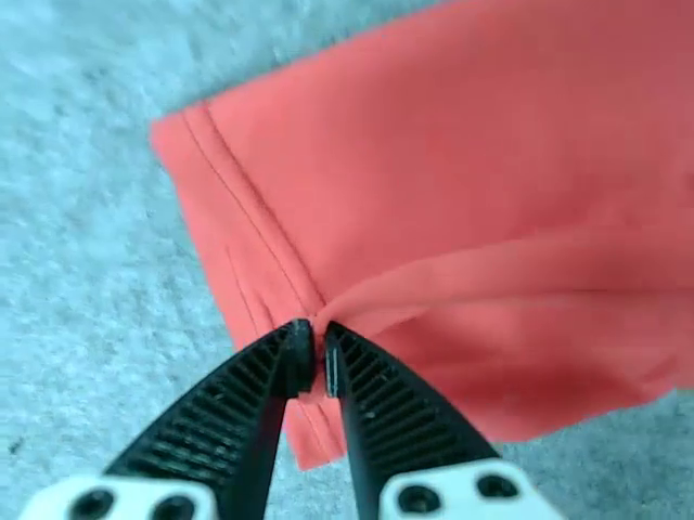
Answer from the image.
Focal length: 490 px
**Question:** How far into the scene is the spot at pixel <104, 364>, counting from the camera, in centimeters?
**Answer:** That's 18 cm.

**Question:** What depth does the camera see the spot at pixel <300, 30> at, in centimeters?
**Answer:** That's 15 cm.

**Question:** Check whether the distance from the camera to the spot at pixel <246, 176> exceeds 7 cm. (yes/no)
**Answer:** yes

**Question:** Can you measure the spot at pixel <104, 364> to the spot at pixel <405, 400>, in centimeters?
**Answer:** Roughly 13 cm.

